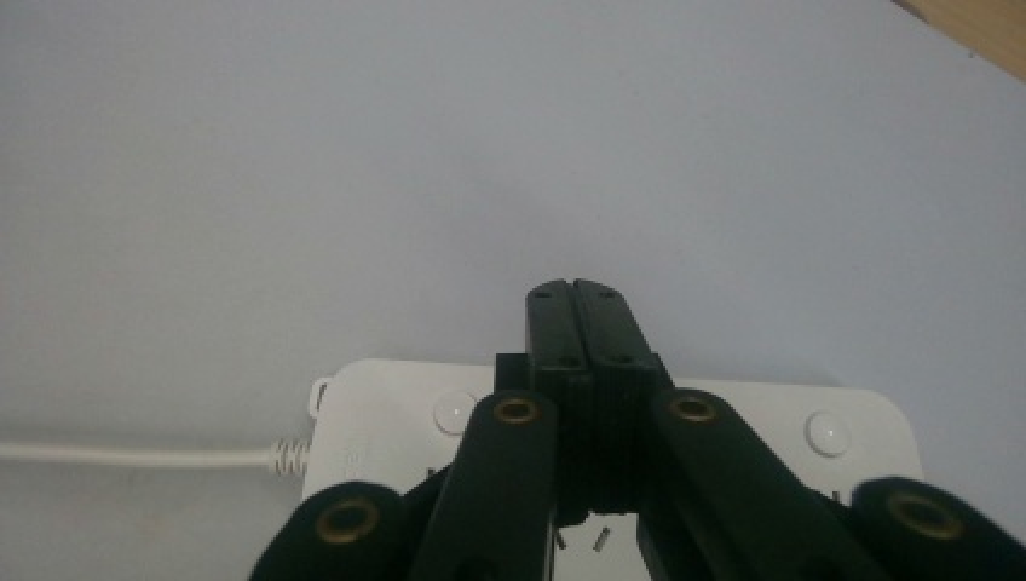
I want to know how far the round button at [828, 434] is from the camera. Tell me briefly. The camera is separated from the round button at [828, 434] by 175 millimeters.
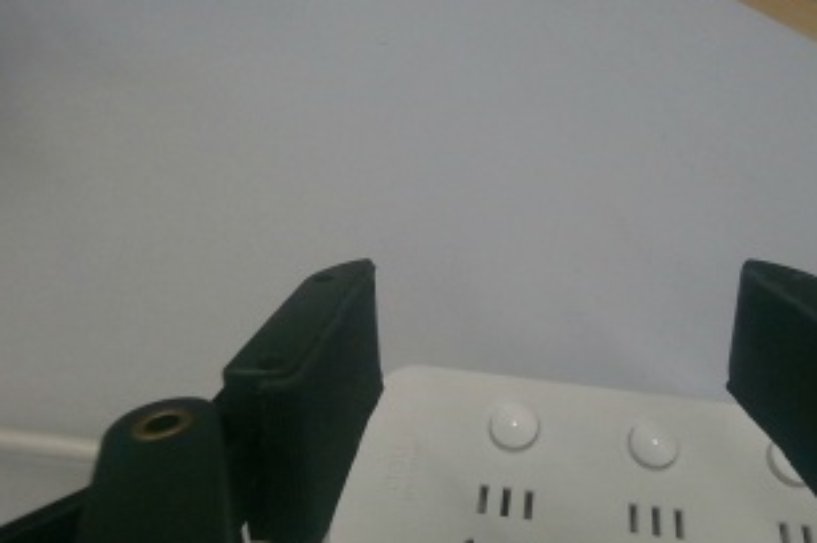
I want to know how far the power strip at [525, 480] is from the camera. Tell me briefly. The camera is separated from the power strip at [525, 480] by 164 millimeters.
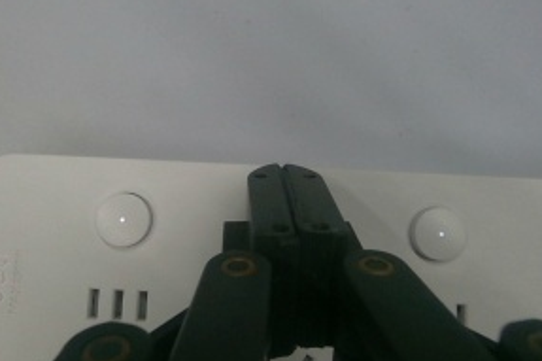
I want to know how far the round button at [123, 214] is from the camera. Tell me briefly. The camera is separated from the round button at [123, 214] by 108 millimeters.
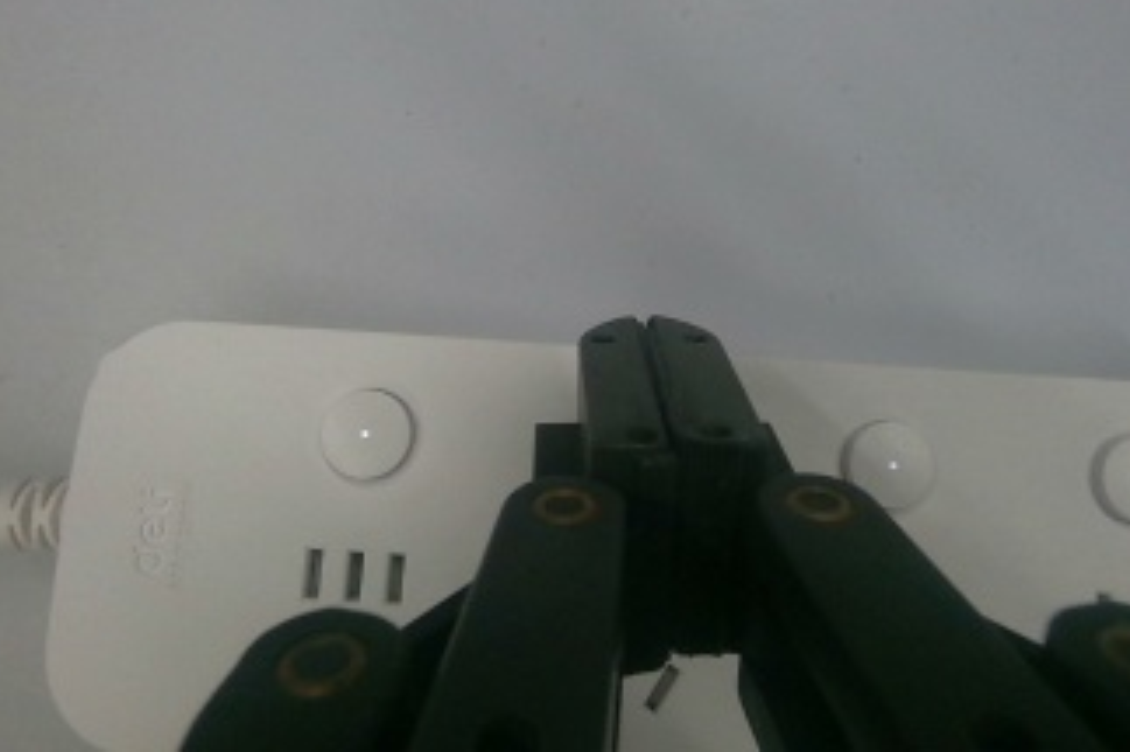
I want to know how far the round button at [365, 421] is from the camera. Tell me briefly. The camera is separated from the round button at [365, 421] by 120 millimeters.
